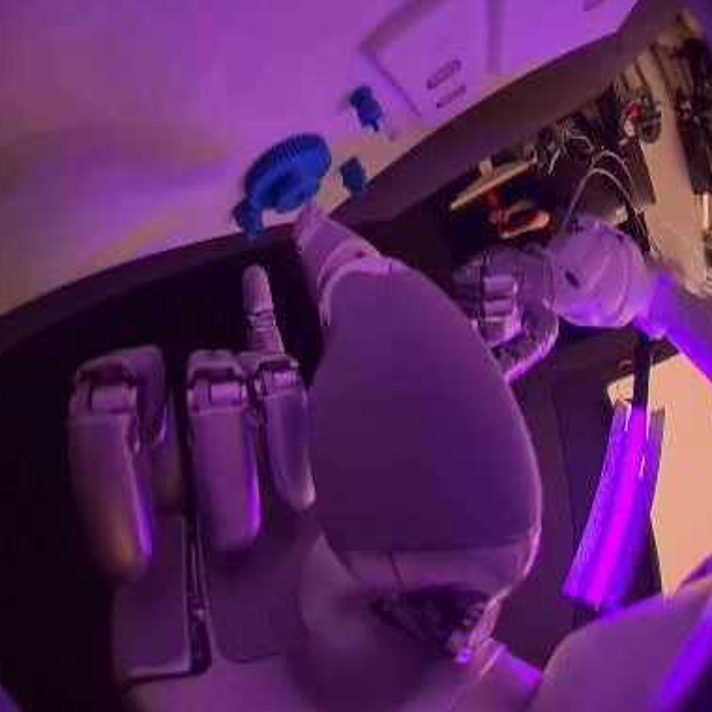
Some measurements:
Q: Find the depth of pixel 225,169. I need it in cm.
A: Around 11 centimeters.
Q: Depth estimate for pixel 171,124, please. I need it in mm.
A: Close to 59 millimeters.
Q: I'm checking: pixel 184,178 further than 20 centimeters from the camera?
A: No.
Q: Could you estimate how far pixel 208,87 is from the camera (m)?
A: Close to 0.06 meters.
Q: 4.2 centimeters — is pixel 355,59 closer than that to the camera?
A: No.
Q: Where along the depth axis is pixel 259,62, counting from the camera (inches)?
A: Roughly 2 inches.
